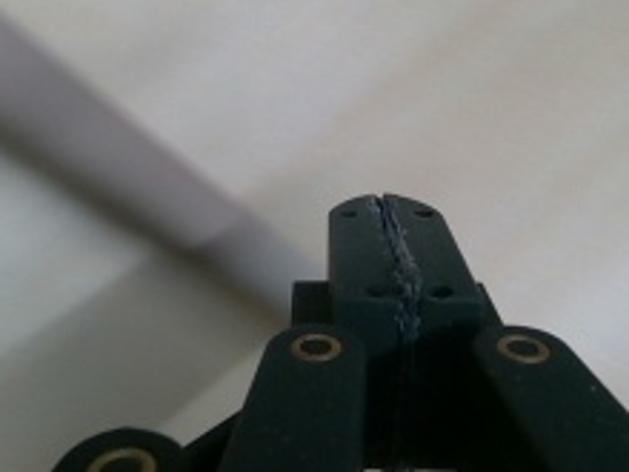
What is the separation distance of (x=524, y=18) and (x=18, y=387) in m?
0.159

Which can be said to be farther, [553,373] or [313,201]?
[313,201]

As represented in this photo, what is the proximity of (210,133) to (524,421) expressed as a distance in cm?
10.7

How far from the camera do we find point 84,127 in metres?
0.142

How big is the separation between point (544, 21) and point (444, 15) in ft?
0.102

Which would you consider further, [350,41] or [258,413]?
[350,41]

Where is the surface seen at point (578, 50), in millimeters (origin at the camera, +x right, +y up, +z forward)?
(76, 54, 175)

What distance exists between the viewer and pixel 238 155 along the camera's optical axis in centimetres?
14.8

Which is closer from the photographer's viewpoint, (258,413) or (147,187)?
(258,413)

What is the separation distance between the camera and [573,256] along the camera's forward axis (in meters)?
0.160

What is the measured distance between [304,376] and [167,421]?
0.075 m

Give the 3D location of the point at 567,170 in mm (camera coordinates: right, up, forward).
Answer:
(68, 18, 166)

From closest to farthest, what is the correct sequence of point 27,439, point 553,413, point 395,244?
point 553,413
point 395,244
point 27,439

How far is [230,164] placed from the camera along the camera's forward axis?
0.482ft

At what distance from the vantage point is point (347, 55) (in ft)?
0.524

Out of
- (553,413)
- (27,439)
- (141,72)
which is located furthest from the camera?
(141,72)

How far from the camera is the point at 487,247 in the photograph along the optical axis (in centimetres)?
15.6

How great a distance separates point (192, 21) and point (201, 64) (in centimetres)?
1.2

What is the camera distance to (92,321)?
0.133m

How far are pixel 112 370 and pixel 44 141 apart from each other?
53 mm

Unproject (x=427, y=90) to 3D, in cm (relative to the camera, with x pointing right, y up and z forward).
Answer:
(3.0, 3.9, 16.2)

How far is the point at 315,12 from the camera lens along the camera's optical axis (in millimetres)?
161

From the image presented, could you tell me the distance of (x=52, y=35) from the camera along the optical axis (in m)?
0.145
